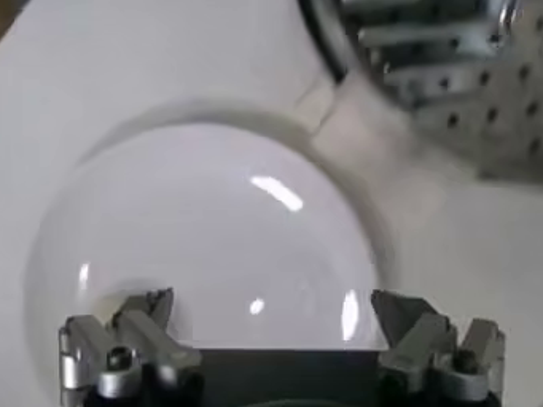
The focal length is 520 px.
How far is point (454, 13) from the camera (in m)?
0.315
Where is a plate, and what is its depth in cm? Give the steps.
Position in the image: (199, 210)
Edges: (29, 270), (360, 224)
Span in pixels = sqrt((360 - 29)^2 + (270 - 224)^2) = 334 px
True span ≈ 29.2 cm
Depth = focal length * true span / span in pixels = 520 * 29.2 / 334 = 45.5 cm
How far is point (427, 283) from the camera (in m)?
0.474
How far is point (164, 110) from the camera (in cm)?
46.7
